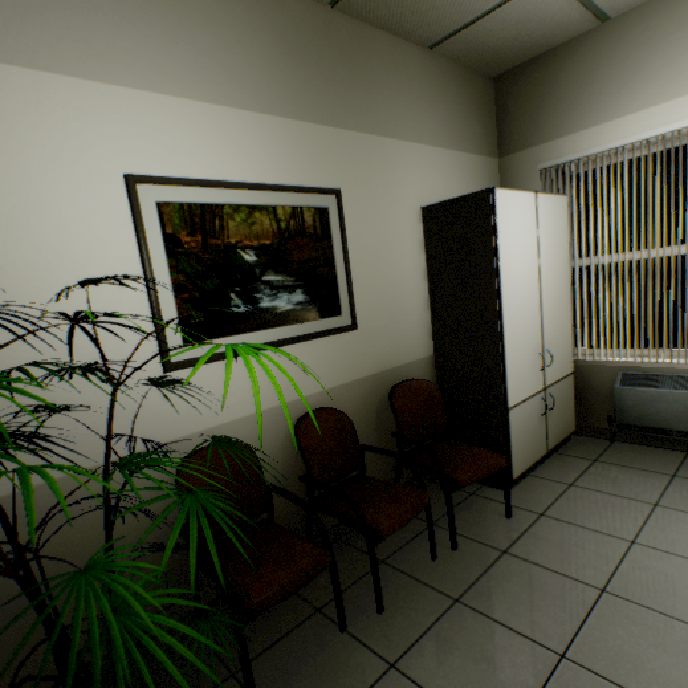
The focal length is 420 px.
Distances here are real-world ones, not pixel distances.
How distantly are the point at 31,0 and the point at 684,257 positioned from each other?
420 cm

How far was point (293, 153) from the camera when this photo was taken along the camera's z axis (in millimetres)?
2511

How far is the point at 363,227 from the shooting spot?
291 centimetres

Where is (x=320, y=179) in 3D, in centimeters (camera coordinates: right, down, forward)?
(-15, -100, 265)

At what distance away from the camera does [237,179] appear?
2264mm

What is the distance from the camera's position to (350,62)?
2.81 metres

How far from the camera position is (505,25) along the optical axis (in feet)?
10.5

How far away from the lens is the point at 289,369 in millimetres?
2493

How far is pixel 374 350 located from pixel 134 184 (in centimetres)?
176

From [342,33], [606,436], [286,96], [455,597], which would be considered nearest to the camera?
[455,597]

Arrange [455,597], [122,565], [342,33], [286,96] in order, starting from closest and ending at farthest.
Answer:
[122,565]
[455,597]
[286,96]
[342,33]

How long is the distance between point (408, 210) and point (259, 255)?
4.57 feet

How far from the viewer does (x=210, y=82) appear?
2160 mm

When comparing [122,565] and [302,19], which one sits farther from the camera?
[302,19]

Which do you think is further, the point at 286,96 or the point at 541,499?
the point at 541,499

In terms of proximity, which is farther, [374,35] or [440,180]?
[440,180]

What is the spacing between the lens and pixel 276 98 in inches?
95.7

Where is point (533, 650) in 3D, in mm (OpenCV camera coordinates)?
(807, 1313, 1777)

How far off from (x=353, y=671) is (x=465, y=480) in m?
1.17

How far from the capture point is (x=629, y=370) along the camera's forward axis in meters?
3.62

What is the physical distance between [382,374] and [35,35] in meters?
2.47

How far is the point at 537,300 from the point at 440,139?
1.48m

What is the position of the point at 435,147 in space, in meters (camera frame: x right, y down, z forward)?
(0.71, -1.53, 3.45)
